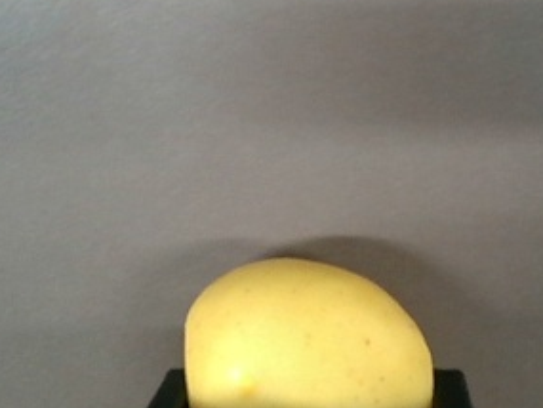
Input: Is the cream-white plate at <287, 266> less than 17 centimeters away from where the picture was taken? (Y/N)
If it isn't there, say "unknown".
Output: unknown
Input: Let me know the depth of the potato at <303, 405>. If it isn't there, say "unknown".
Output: 13.2 centimeters.
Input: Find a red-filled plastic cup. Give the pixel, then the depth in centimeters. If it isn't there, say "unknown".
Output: unknown
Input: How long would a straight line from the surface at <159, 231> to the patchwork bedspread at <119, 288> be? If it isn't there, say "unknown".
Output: unknown
